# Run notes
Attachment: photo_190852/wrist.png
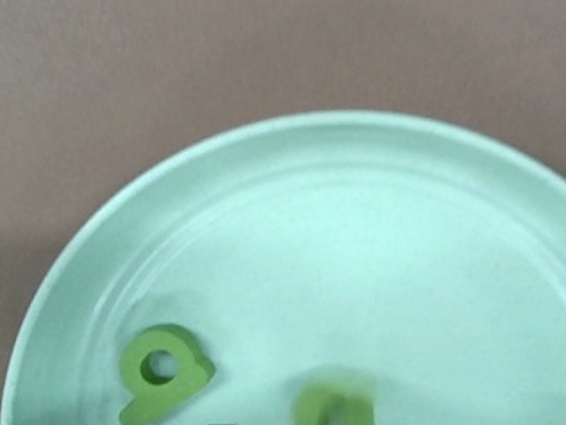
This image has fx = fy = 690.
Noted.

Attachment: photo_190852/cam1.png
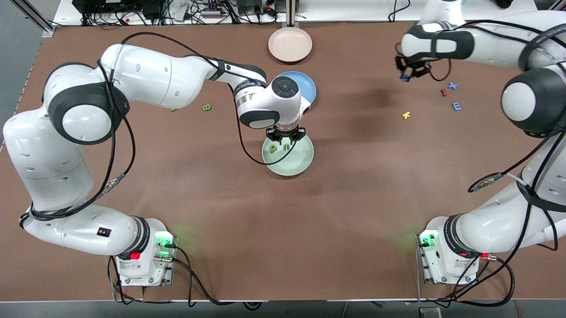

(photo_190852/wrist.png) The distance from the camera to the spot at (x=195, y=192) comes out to 19.9 cm.
